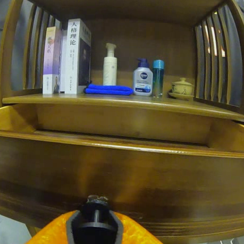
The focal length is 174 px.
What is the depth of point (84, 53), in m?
0.477
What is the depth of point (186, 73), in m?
0.547
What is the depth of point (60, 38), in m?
0.418
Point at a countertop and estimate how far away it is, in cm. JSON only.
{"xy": [127, 102], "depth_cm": 30.1}
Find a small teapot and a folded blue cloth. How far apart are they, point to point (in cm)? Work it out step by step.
Small teapot: at (181, 89), depth ~ 49.1 cm
Folded blue cloth: at (109, 89), depth ~ 47.0 cm
Difference in the image plane ~ 24.0 cm
Depth difference = 49.1 - 47.0 = 2.1 cm
Distance = sqrt(difference in the image plane**2 + depth difference**2) = sqrt(24.0**2 + 2.1**2) = 24.1 cm
